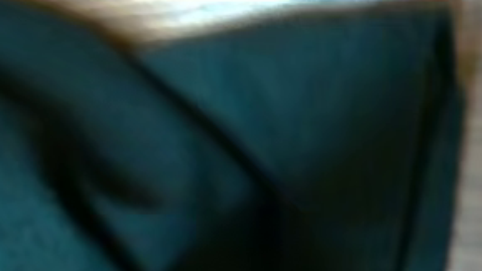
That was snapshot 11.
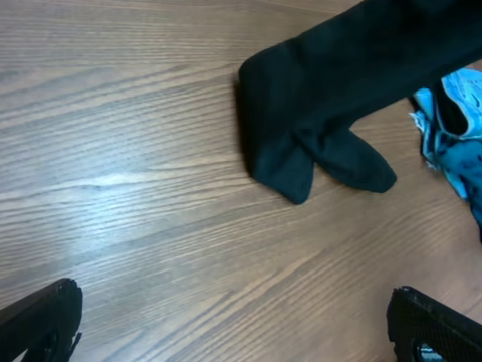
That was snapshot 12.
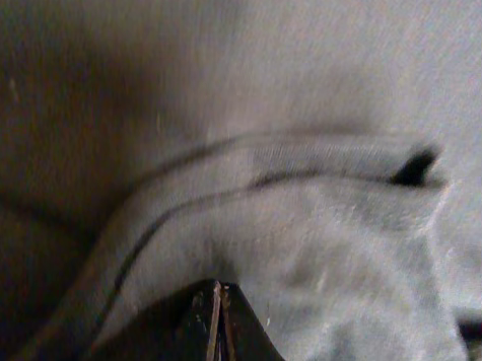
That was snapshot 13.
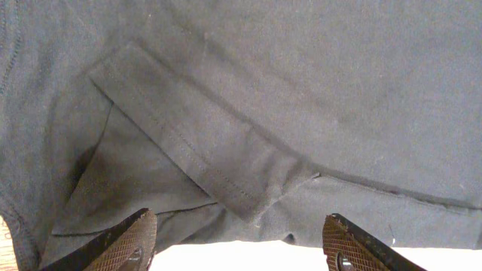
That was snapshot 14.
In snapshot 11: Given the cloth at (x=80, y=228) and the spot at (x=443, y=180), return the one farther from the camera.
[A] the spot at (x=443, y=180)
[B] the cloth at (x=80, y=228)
[B]
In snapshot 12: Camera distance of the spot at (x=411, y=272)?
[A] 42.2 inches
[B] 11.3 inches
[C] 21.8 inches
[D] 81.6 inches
[C]
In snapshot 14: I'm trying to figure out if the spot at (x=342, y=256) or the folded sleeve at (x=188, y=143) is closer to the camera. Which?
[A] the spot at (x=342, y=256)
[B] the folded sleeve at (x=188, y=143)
[A]
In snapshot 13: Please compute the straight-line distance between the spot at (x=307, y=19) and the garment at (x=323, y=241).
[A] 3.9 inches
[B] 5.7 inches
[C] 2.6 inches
[C]
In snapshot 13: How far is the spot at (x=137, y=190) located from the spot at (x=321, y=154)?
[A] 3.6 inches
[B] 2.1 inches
[B]
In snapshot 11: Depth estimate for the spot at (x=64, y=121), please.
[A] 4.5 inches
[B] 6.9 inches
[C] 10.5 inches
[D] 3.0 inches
[B]
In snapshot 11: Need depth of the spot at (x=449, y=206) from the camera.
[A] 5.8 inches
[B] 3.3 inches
[A]
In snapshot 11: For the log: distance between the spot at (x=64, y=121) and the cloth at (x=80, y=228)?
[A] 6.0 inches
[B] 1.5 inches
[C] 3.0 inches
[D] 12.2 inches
[B]
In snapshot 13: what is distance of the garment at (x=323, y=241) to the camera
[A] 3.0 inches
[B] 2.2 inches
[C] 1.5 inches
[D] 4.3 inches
[D]
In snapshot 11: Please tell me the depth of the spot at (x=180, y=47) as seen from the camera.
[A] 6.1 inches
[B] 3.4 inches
[A]
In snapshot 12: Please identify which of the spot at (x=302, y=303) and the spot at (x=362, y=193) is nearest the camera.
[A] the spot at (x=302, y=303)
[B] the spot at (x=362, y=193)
[A]
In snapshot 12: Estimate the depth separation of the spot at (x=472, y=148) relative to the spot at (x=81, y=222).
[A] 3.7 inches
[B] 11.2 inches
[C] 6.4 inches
[B]
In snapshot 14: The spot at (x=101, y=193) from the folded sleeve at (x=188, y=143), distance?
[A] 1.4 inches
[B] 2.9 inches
[B]
